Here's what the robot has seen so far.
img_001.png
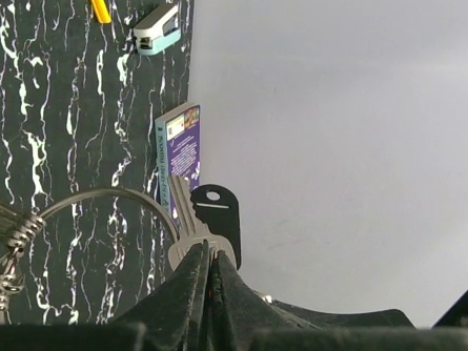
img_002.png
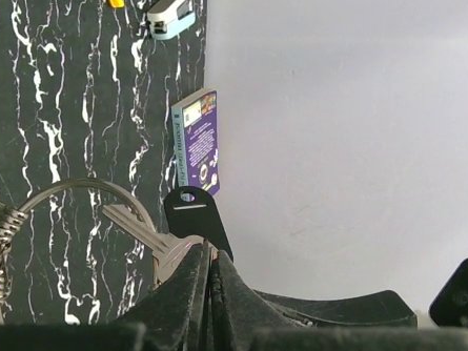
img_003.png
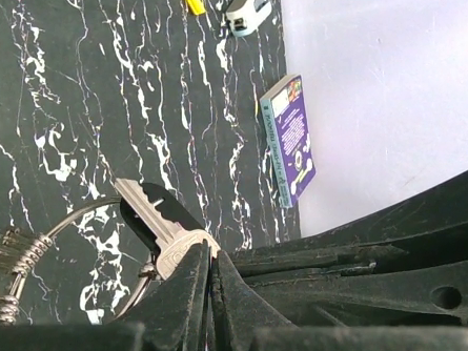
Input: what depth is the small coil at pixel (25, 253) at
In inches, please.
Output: The depth is 7.4 inches.
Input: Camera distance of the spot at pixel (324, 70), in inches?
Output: 30.5 inches, roughly.
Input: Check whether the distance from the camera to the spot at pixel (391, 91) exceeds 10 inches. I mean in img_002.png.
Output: yes
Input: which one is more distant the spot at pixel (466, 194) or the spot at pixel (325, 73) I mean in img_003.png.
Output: The spot at pixel (325, 73), by depth.
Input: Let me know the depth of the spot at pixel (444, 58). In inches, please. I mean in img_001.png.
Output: Estimated at 27.0 inches.
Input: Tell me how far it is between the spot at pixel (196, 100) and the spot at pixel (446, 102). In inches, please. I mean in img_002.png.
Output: About 15.9 inches, straight-line.
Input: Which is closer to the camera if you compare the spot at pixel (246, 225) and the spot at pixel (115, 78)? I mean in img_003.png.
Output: The spot at pixel (115, 78) is the nearer one.
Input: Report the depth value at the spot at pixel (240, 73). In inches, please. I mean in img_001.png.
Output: Estimated at 30.6 inches.
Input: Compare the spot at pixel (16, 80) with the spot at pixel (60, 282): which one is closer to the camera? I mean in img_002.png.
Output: The nearer one is the spot at pixel (16, 80).
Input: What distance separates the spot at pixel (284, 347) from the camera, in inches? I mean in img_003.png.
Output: It's 1.3 inches away.
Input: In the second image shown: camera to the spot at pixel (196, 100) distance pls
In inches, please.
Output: The spot at pixel (196, 100) sits about 27.0 inches away.
